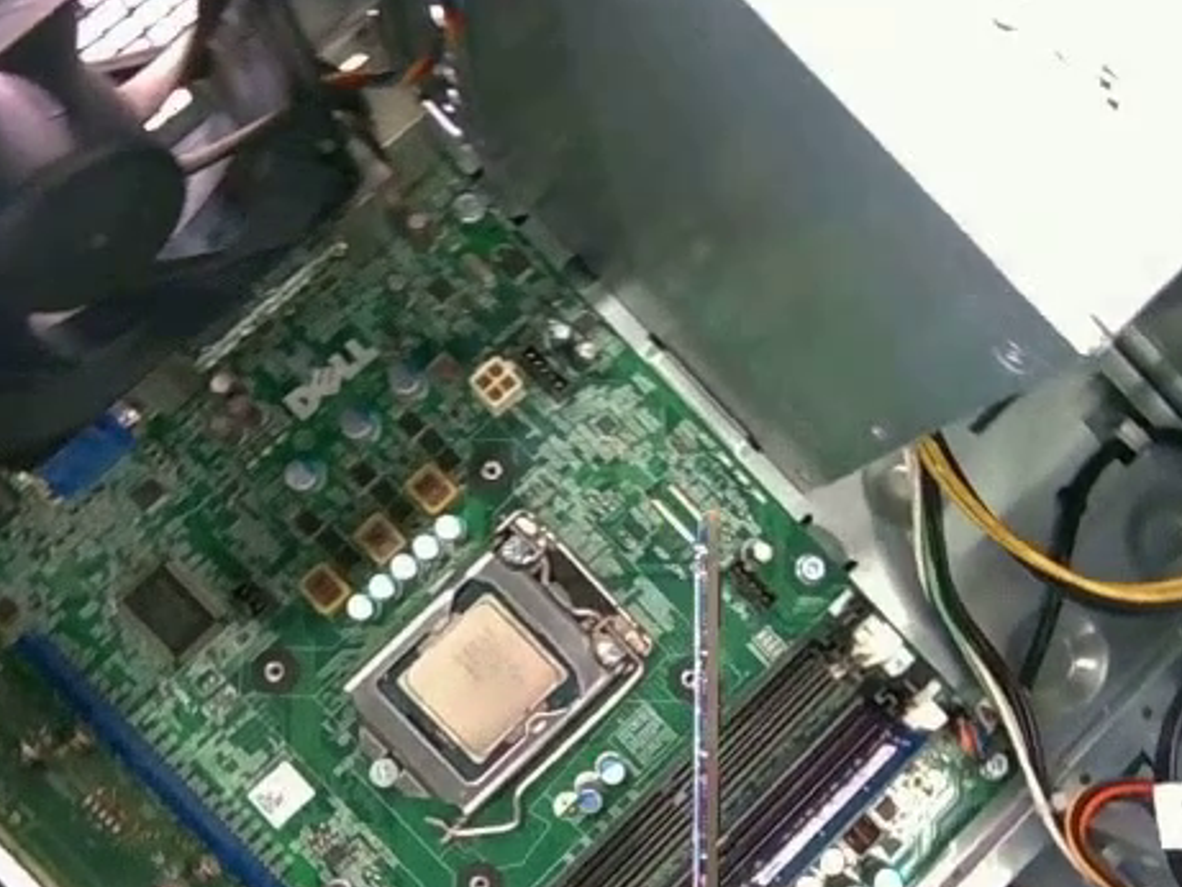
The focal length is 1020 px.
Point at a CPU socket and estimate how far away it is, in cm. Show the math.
Location: (508, 667)
Endpoints: (406, 767), (593, 580)
Apparent size = √((593 − 406)² + (767 − 580)²) = 264 px
Physical size ≈ 6.6 cm
Depth = focal length × physical size ÷ apparent size = 1020 × 6.6 ÷ 264 = 25.5 cm
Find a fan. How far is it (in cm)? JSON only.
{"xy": [29, 244], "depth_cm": 15.4}
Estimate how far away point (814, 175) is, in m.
0.153
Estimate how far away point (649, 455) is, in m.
0.270
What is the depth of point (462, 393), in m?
0.266
